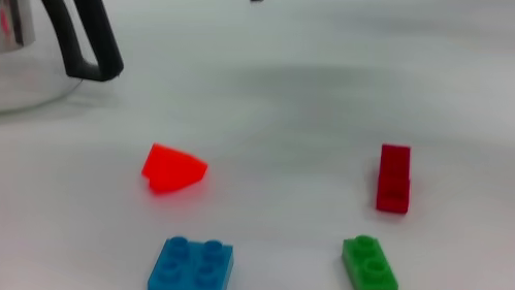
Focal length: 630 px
gripper opening for the dark red brick at (393, 176) ... 1.6cm
greater camera distance (the dark red brick at (393, 176), the green brick at (369, 267)) ... The dark red brick
depth of the blue block at (191, 271) ... 26.9cm
